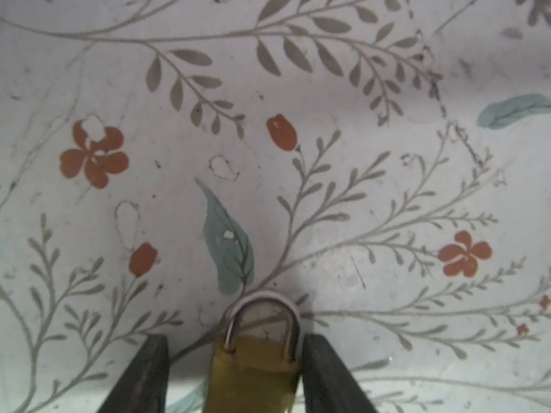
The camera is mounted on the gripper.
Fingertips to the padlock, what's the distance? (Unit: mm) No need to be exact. 9
